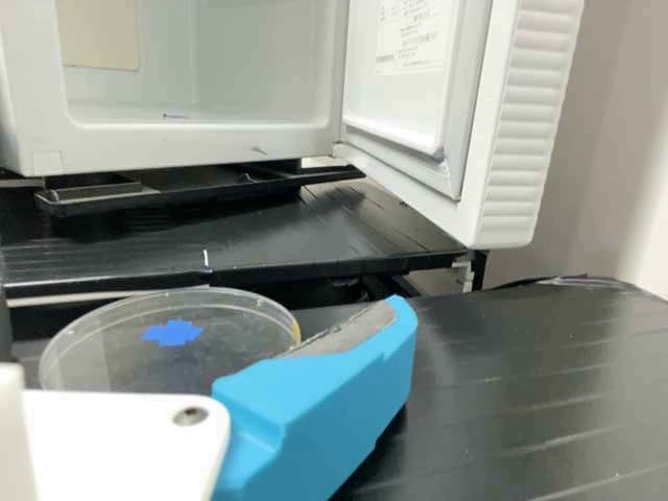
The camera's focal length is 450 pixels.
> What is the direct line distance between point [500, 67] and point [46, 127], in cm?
29.4 centimetres
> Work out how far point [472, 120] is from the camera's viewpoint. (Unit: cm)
23.0 centimetres
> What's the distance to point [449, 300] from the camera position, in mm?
245 millimetres
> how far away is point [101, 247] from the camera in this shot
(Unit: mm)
309 millimetres
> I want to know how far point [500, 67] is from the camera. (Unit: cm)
20.6 centimetres
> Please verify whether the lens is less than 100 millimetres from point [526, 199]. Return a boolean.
false
